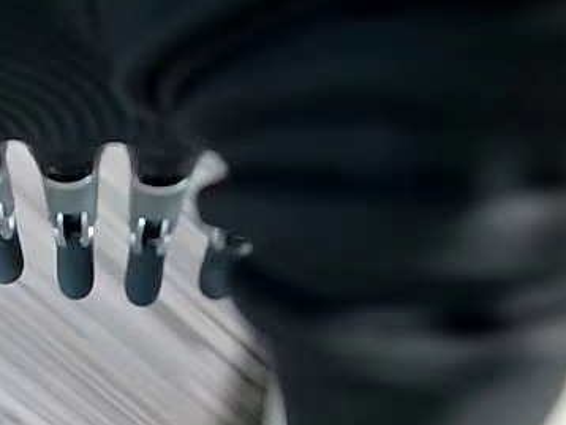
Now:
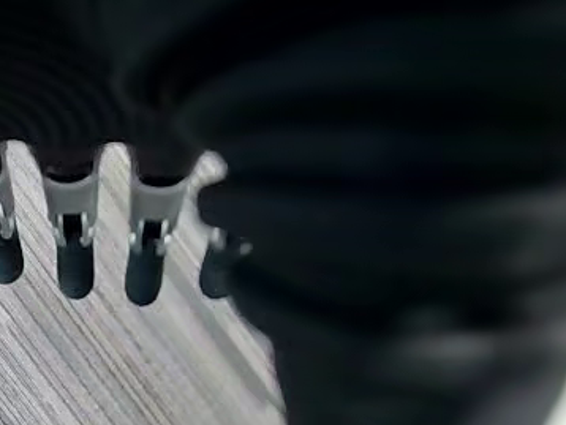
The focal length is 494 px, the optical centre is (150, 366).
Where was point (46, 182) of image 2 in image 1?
on the gripper
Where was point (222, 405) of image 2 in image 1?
[166, 366]
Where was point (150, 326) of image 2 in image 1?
[84, 310]
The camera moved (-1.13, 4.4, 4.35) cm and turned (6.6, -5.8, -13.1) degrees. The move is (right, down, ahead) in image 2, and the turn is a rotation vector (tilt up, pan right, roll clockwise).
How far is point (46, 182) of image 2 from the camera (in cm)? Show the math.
Same point in image 1: it moves with the camera, so can't triangulate
Estimated depth ≈ 15.4 cm
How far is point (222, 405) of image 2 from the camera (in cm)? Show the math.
Same point in image 1: (166, 366)
Lens distortion: small
Corrected for the turn = (166, 366) rotated by (-6.6, 5.8, 13.1) degrees = (209, 432)
Parallax in y = 432 − 405 = 27 px
Pixels from centre = 432 − 366 = 66 px
Depth = (focal length × move down − pixels from centre × move ahead) / parallax = (494 × 4.4 − 66 × 4.35) / 27 = (2173.6 − 287.1) / 27 = 1886.5 / 27 = 69.9 cm
